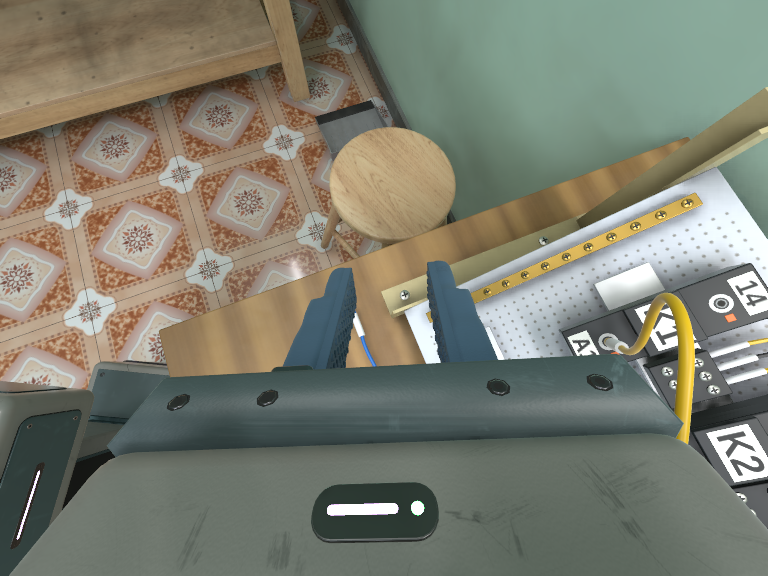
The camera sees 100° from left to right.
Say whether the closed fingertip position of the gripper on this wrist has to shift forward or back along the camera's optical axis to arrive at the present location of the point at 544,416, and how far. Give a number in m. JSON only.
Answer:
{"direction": "back", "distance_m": 0.102}

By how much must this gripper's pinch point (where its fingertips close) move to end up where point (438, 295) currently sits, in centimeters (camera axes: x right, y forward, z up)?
(1.8, -3.5, -0.6)

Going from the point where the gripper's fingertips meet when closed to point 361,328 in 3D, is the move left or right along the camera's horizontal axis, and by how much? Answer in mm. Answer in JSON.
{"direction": "left", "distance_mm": 24}

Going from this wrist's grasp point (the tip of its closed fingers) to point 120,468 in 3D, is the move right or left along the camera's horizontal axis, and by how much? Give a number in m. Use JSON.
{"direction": "left", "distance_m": 0.052}

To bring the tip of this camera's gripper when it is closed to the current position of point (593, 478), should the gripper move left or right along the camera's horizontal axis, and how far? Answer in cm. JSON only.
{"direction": "right", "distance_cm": 2.9}

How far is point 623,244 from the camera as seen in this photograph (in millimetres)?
226

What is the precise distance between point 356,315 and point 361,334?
0.018 m

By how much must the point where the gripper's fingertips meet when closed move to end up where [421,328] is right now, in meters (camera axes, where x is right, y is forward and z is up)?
(0.029, 0.118, -0.039)

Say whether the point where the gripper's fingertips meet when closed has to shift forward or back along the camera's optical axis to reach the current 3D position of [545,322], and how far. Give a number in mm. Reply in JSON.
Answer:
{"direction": "forward", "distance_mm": 80}

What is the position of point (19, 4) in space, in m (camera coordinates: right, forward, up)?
(-1.193, 1.056, 0.928)

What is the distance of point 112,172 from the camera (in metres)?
1.197

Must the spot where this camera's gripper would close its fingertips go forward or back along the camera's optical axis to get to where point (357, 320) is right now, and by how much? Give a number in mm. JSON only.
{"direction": "forward", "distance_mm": 137}

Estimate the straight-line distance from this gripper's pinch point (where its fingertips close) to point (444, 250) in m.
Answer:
0.177

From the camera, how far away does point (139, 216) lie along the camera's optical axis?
1.161 meters

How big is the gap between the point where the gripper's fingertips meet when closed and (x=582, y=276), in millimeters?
158

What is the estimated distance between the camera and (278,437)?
0.063m

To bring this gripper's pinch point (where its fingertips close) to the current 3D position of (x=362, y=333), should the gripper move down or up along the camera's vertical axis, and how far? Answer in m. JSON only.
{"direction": "down", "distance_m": 0.045}

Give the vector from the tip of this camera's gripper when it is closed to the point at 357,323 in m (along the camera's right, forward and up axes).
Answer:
(-0.028, 0.136, -0.036)
